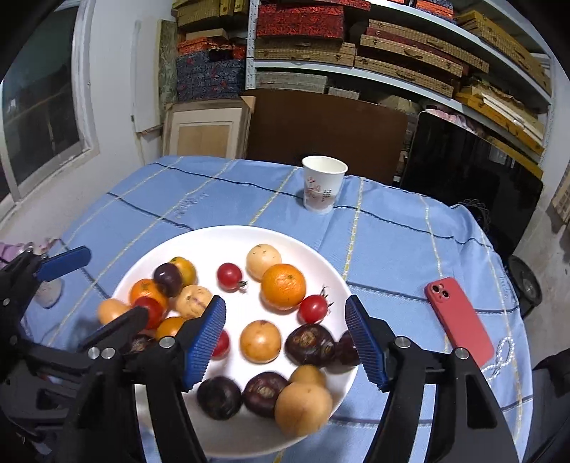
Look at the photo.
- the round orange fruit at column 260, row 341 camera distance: 17 centimeters.
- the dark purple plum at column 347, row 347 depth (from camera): 16 centimeters.
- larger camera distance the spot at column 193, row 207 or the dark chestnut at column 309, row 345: The spot at column 193, row 207.
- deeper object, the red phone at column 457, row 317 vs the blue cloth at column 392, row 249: The blue cloth.
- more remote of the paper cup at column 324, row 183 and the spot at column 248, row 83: The spot at column 248, row 83.
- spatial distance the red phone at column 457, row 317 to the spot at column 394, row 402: 26 centimeters.
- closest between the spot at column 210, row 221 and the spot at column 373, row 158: The spot at column 210, row 221.
